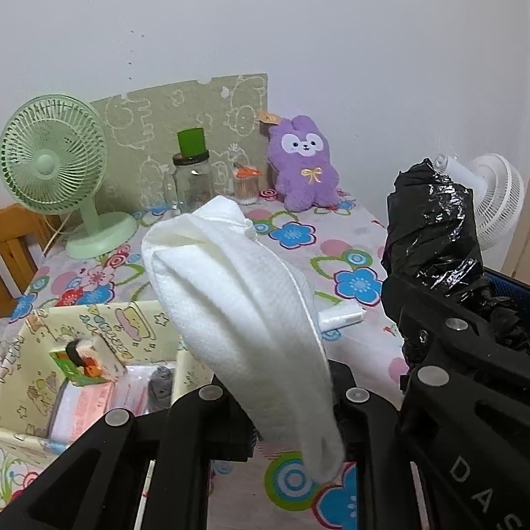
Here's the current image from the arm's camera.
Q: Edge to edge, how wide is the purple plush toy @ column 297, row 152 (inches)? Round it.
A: About 5 in across.
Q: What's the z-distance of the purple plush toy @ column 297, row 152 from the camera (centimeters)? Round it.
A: That's 60 cm.
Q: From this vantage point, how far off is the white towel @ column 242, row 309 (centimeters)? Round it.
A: Somewhere near 7 cm.
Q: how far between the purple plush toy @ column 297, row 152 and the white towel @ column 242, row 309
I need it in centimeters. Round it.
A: Roughly 58 cm.
